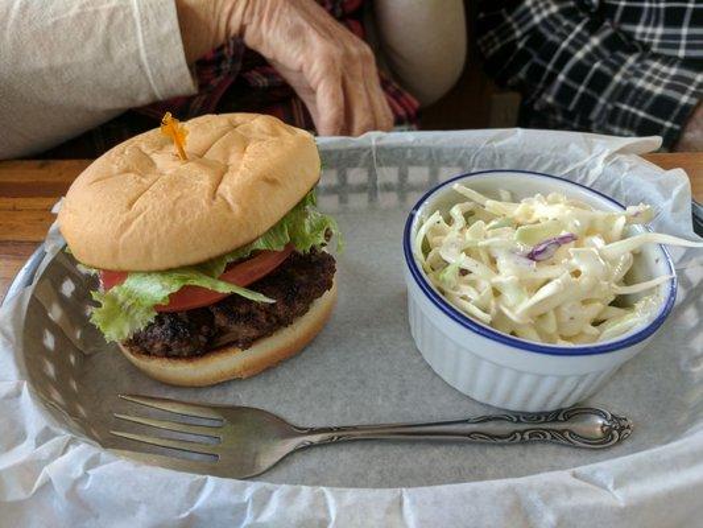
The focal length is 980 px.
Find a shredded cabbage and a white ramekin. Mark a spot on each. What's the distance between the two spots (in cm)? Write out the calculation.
Shredded cabbage: pixel (538, 265), depth ≈ 34.9 cm
White ramekin: pixel (504, 353), depth ≈ 34.0 cm
Difference across the image ≈ 3.3 cm
Depth difference = 34.9 - 34.0 = 0.9 cm
Total distance = √(difference across the image² + depth difference²) = √(3.3² + 0.9²) = 3.4 cm
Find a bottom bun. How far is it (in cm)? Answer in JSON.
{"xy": [234, 355], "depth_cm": 36.9}
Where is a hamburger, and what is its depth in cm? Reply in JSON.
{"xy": [206, 246], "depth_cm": 34.3}
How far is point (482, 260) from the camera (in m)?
0.36
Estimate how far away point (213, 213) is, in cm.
34.5
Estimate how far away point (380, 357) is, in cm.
38.9
